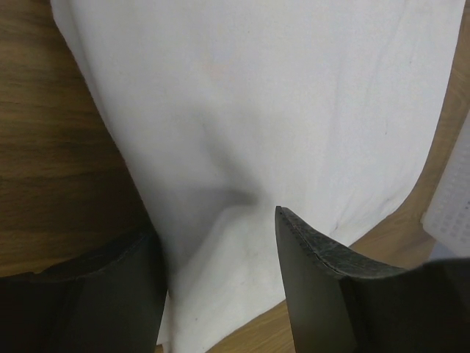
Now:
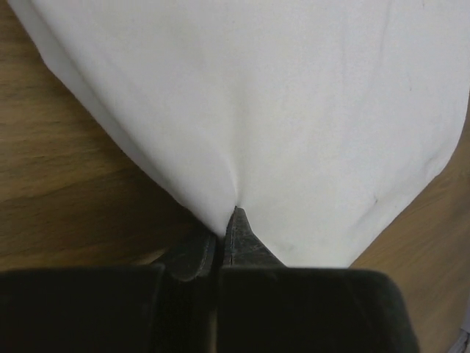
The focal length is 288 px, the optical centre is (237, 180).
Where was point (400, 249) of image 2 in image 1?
hidden
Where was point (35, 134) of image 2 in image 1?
[52, 123]
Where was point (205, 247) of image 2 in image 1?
on the gripper
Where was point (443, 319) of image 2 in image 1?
hidden
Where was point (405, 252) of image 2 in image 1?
hidden
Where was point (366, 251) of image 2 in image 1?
hidden
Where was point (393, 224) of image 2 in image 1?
hidden
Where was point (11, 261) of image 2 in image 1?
out of view
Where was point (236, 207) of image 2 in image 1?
moved
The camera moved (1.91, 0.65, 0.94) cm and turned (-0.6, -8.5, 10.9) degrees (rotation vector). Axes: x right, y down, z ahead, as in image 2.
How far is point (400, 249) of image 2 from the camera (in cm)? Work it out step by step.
In image 1: hidden, so can't triangulate
Estimated depth ≈ 30.5 cm
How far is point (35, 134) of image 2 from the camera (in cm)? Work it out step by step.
In image 1: (52, 123)
Lens distortion: small
Corrected for the turn = (52, 123) rotated by (0.6, 8.5, -10.9) degrees = (100, 154)
Disparity in x = 100 − 35 = 65 px
Pixels from centre = 100 − 237 = -137 px
Depth = (focal length × move right − pixels from centre × move ahead) / disparity = (288 × 1.91 − (-137) × 0.94) / 65 = (550.08 − (-128.78)) / 65 = 678.86 / 65 = 10.4 cm
